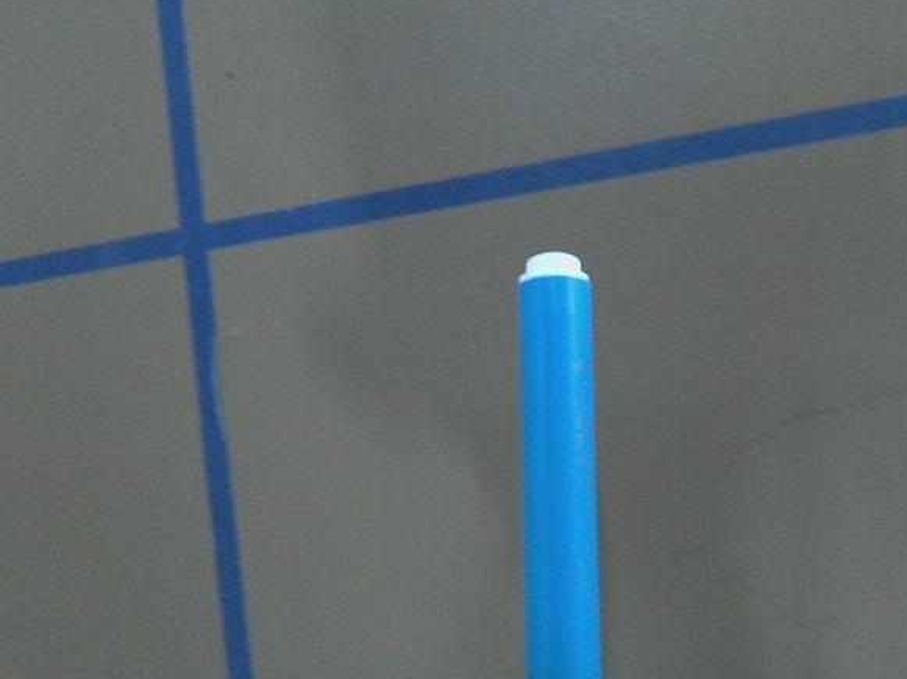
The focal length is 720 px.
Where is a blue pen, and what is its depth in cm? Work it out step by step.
Position in the image: (556, 306)
Opposite edges: (523, 484), (595, 483)
Apparent span = sqrt((595 - 523)^2 + (484 - 483)^2) = 72 px
True span ≈ 1.3 cm
Depth = focal length * true span / apparent span = 720 * 1.3 / 72 = 13.0 cm
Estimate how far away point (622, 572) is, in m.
0.248
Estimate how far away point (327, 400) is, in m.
0.262
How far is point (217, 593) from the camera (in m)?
0.269
